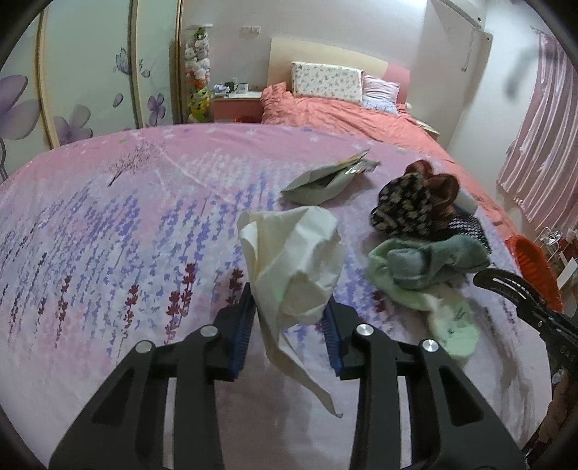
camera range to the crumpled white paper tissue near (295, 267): 8.7 centimetres
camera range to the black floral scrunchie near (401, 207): 18.5 centimetres
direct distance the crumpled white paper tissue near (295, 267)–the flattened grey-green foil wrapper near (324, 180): 16.7 centimetres
